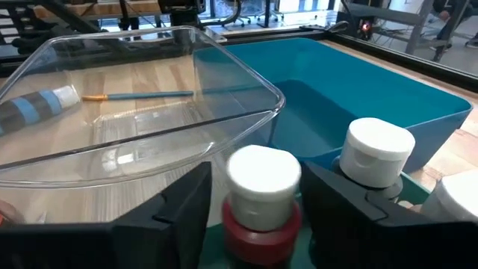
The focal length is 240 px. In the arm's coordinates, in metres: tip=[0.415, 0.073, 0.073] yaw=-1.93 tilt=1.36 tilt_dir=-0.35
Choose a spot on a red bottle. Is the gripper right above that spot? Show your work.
Red bottle: pixel (261, 202)
Where the gripper would land: (261, 173)
Gap right in the picture ≈ -0.002 m
Gap up in the picture ≈ -0.026 m
Picture right, in the arm's axes = (cos(yaw), sin(yaw)) = (cos(-1.93), sin(-1.93)) = (-0.352, -0.936)
Picture up, in the arm's axes = (-sin(yaw), cos(yaw)) = (0.936, -0.352)
Move = gap right × picture right + gap up × picture up = -0.002 × (-0.352, -0.936) + (-0.026) × (0.936, -0.352) = (-0.024, 0.011) m
Target = tip + move = (0.415, 0.073) + (-0.024, 0.011) = (0.391, 0.084) m
Distance to move = √((-0.024)² + 0.011²) = 0.026 m
Lined up (within 0.02 m)? 0.026 ≥ 0.02, so no
